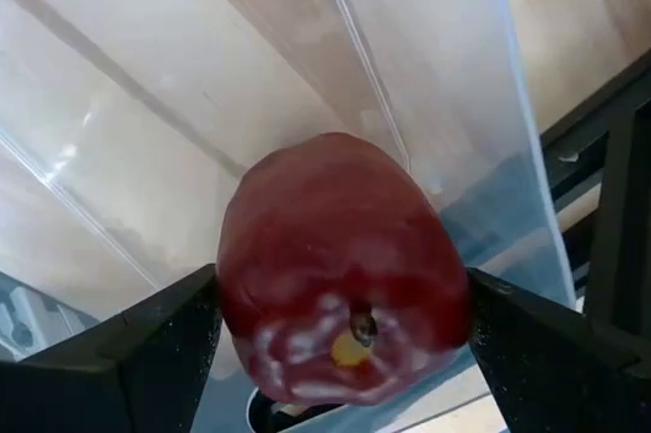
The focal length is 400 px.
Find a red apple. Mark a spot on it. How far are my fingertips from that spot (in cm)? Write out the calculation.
Where the fingertips would meet: at (345, 282), depth ≈ 10.9 cm
Red apple: at (332, 261), depth ≈ 7.9 cm
Forward = object depth − fingertip depth = 7.9 − 10.9 = -3.0 cm
Right of the fingertips ≈ -0.5 cm
Down from the fingertips ≈ -0.9 cm
Straight-line distance = √(forward² + right² + down²) = √((-3.0)² + (-0.5)² + (-0.9)²) = 3.2 cm
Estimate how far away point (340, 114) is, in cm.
13.7
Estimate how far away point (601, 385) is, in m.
0.061
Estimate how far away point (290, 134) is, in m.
0.139
